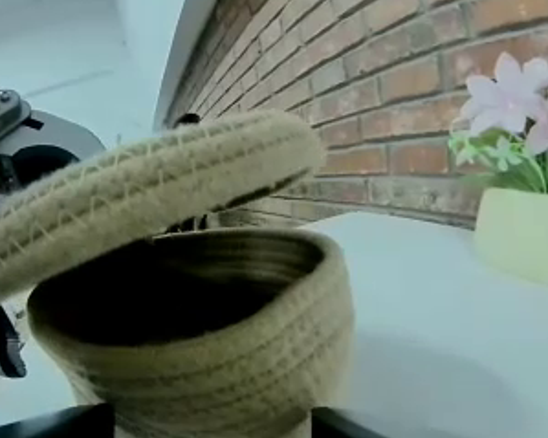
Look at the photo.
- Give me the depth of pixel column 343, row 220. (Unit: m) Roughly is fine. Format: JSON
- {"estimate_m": 0.55}
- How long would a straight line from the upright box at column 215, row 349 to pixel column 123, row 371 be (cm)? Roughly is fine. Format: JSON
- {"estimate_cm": 3}
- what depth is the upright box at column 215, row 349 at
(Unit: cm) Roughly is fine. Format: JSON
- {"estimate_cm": 7}
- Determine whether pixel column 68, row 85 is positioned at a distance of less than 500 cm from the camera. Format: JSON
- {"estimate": true}
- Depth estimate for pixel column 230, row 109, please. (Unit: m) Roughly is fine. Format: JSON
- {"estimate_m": 1.10}
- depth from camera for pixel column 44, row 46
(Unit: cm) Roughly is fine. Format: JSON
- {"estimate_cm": 207}
